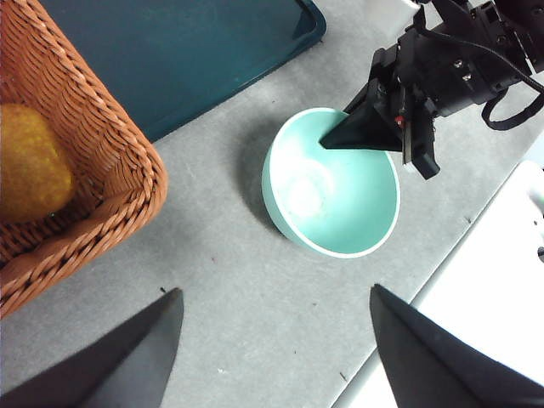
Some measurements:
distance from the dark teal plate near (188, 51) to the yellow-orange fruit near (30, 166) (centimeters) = 17.8
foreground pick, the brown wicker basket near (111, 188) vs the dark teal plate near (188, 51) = brown wicker basket
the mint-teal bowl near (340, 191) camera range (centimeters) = 36.4
